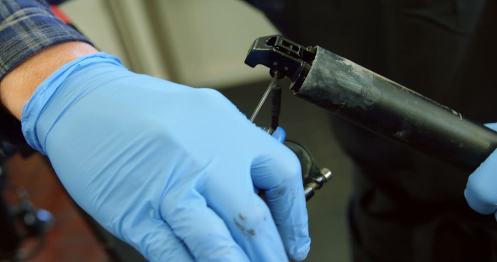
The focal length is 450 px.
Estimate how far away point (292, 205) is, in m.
0.290
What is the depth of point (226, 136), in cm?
28.0
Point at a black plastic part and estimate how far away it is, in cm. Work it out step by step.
Location: (280, 56)
Opposite edges: (249, 49), (311, 62)
Size in the image = sqrt((311 - 249)^2 + (62 - 49)^2) = 63 px
Actual size: about 4.0 cm
Distance = focal length * actual size / size in the image = 450 * 4.0 / 63 = 28.6 cm
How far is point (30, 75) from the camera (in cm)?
32.1
